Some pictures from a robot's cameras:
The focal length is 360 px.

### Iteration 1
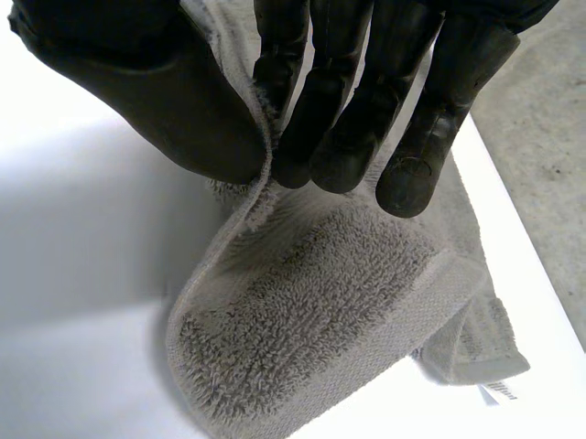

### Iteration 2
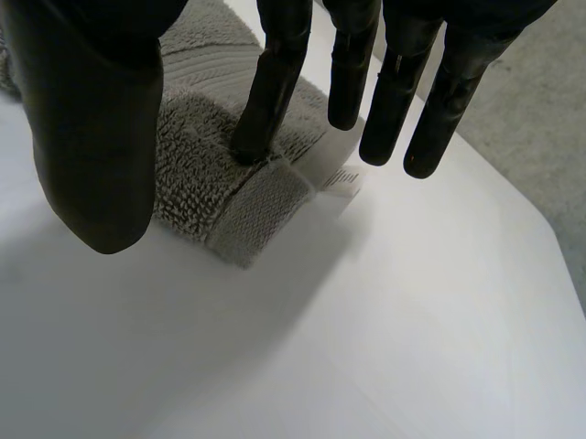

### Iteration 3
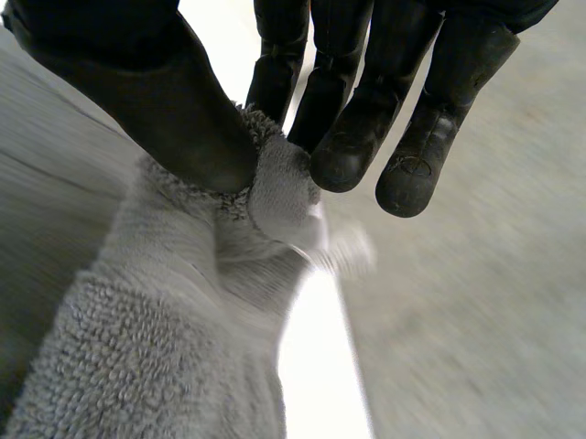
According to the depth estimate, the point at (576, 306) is 50 centimeters from the camera.
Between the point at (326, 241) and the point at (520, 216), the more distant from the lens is the point at (326, 241).
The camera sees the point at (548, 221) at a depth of 55 centimeters.
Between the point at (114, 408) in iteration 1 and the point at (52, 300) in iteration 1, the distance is 4 centimeters.
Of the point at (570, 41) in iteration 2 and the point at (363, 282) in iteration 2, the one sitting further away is the point at (570, 41) in iteration 2.
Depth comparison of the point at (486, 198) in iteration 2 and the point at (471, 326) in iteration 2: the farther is the point at (486, 198) in iteration 2.
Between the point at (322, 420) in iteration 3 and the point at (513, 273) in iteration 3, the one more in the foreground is the point at (322, 420) in iteration 3.
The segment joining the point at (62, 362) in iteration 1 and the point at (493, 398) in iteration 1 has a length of 29 centimeters.
